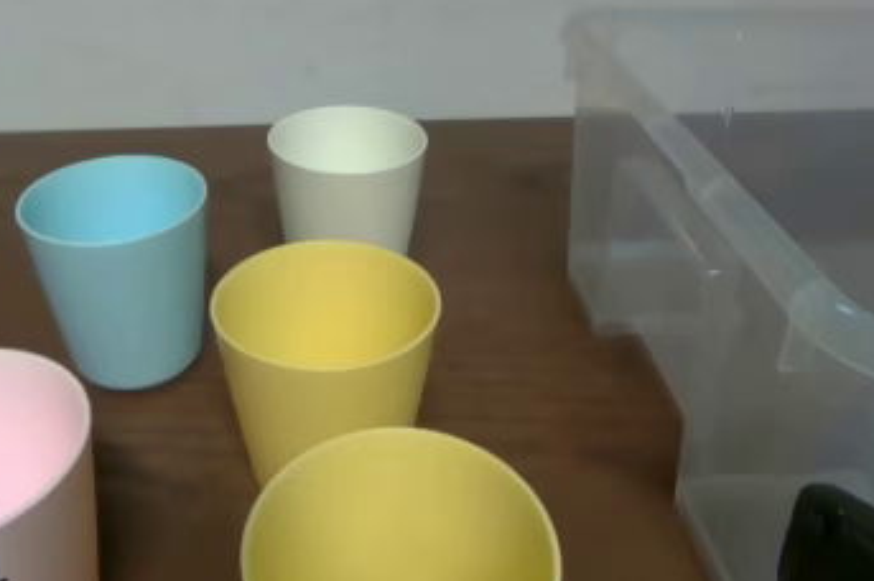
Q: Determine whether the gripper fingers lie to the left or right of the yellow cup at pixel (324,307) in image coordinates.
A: right
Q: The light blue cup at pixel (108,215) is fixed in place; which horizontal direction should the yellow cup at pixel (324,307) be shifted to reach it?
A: left
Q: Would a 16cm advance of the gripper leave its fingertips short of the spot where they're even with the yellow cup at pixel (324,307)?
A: Yes.
